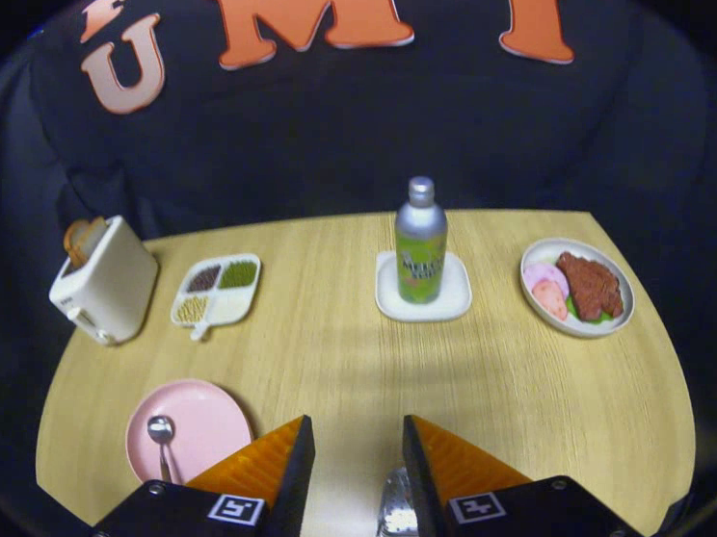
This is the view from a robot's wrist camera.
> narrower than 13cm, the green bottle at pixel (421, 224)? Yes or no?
yes
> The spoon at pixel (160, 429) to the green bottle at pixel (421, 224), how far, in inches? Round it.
Just about 17in.
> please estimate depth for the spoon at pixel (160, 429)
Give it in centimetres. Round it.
33cm, roughly.
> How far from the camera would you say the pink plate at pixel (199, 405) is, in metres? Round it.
Roughly 0.36m.
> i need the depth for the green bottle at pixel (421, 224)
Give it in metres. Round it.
0.33m, roughly.
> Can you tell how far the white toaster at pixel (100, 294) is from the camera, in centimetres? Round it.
I'd estimate 38cm.
